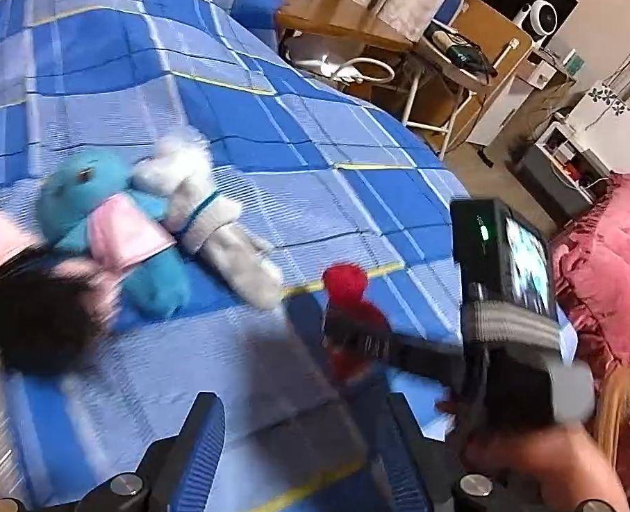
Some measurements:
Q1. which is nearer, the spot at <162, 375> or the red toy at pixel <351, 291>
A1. spot at <162, 375>

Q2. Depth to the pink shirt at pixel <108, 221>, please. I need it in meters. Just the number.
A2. 0.282

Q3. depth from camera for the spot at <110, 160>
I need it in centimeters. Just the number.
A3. 29.7

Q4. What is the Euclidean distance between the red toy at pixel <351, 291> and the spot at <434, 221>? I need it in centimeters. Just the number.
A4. 28.0

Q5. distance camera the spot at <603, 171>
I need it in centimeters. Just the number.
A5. 214.4

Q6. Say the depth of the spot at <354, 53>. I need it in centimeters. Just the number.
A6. 106.8

